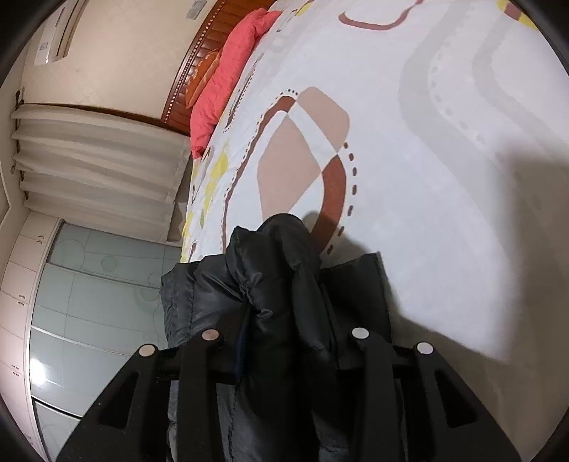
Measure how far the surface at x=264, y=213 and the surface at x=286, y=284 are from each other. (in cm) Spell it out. Thirteen centimetres
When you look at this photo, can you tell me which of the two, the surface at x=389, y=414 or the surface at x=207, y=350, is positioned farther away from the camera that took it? The surface at x=207, y=350
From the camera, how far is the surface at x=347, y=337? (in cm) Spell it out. Eight centimetres
